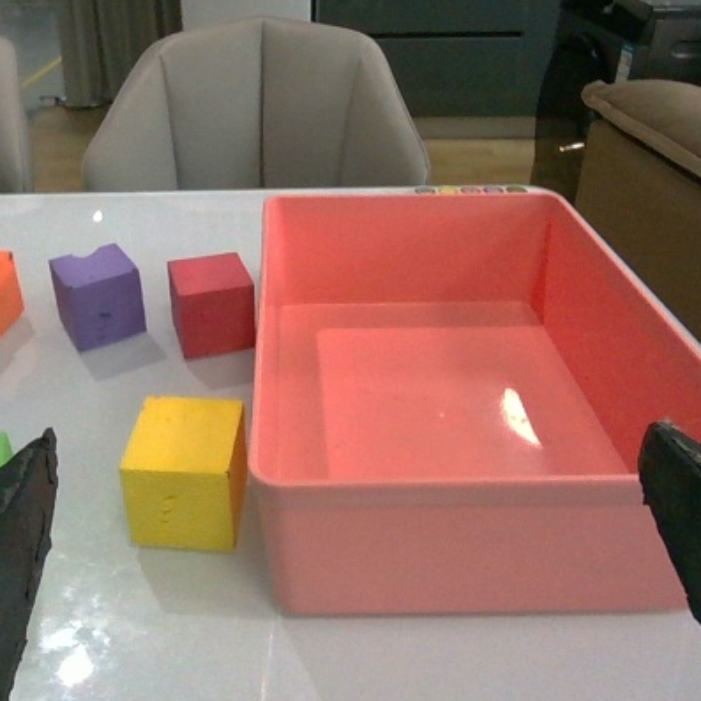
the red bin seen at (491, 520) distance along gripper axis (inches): 5.8
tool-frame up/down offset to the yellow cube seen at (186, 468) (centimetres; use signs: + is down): +20.0
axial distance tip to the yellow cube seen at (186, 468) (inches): 7.8
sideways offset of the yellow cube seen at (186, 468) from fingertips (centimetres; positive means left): +4.9
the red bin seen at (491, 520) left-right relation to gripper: right
